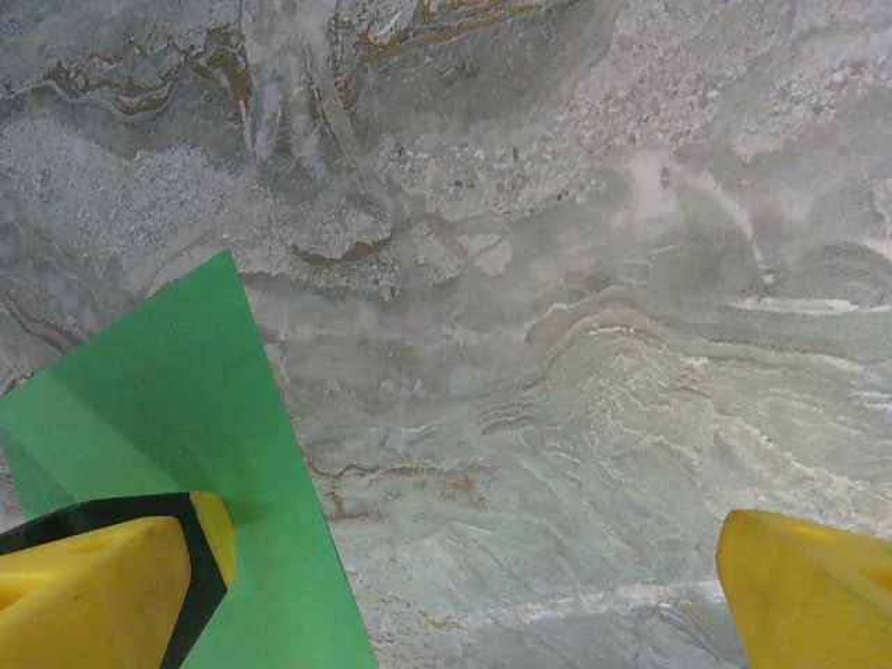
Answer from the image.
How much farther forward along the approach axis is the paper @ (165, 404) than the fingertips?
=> ~123 millimetres
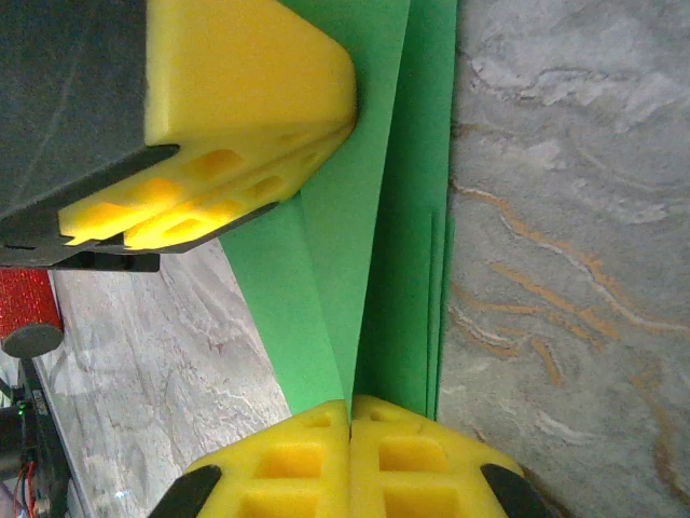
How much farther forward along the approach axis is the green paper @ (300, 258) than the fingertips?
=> ~32 millimetres
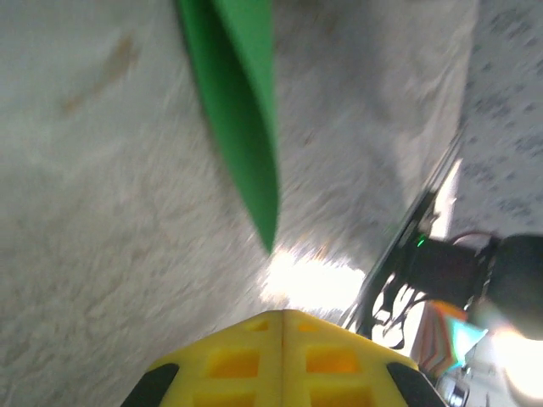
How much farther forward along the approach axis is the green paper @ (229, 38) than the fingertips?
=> ~28 millimetres
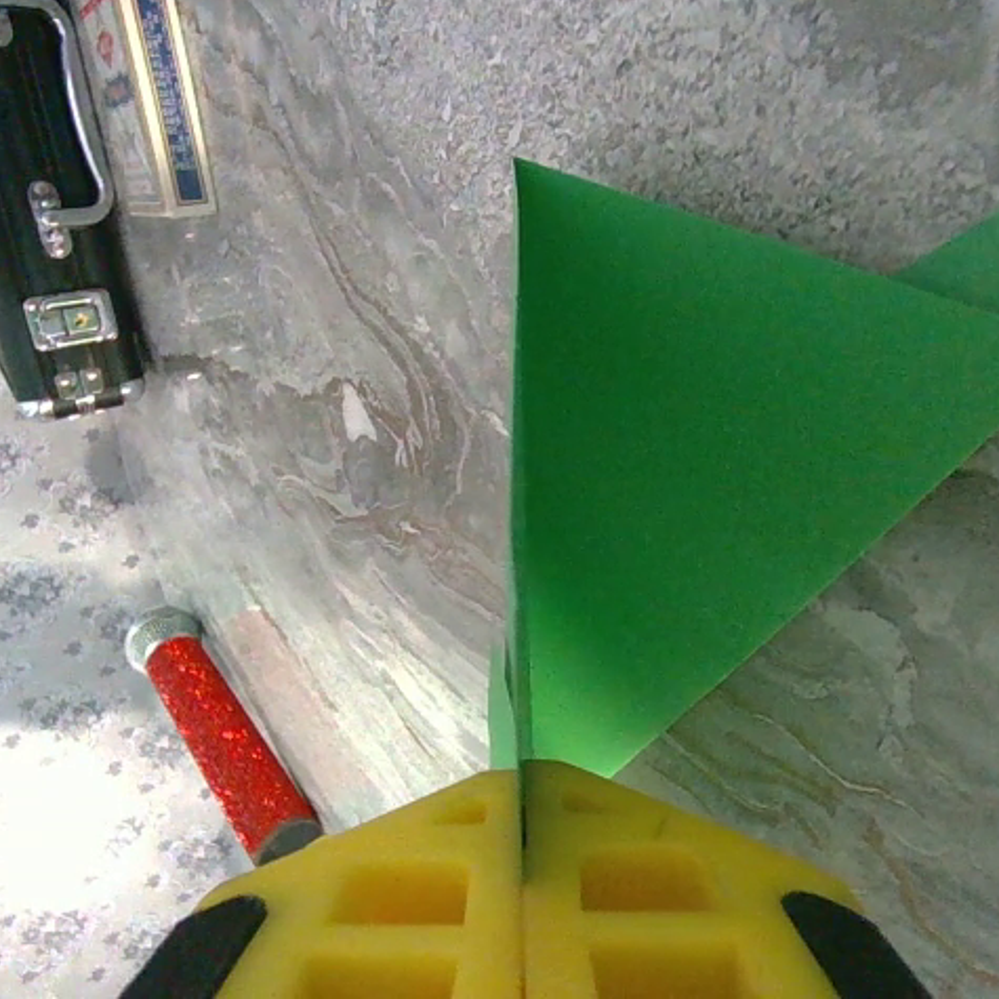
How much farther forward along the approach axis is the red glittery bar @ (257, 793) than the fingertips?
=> ~271 millimetres
